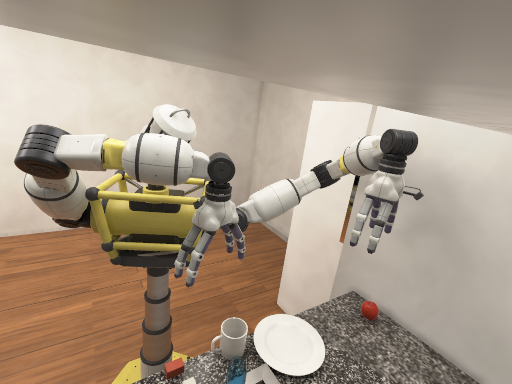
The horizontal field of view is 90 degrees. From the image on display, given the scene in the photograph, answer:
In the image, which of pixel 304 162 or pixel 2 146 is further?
pixel 2 146

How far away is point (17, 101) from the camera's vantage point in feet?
8.751

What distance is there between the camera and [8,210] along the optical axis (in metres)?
2.904

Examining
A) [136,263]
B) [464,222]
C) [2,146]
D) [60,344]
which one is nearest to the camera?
[464,222]

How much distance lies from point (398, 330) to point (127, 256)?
3.889 ft

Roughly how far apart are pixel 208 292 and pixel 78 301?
109.4cm

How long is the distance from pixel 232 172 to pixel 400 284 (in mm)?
884

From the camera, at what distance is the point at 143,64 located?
10.359ft

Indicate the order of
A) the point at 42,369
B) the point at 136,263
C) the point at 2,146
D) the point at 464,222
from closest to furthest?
the point at 464,222
the point at 136,263
the point at 42,369
the point at 2,146

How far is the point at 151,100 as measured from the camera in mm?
3328

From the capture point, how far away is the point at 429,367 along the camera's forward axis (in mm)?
923

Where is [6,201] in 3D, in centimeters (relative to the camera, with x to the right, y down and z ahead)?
(-278.0, 10.6, 287.0)

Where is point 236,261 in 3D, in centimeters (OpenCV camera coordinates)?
(-23.2, 82.8, 307.0)

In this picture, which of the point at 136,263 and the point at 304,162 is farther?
the point at 304,162

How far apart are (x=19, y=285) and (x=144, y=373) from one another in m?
1.740

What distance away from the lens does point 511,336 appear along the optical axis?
81.1cm

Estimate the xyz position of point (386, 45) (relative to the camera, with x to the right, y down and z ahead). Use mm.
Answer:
(19, -21, 37)

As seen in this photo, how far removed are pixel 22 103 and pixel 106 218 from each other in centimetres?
265.6

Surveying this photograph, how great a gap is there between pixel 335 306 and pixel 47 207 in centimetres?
120.2

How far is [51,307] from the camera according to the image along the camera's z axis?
209.6 cm

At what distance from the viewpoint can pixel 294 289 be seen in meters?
2.239

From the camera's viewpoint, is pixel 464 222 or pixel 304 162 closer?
pixel 464 222

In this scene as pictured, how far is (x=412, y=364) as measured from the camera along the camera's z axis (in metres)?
0.927
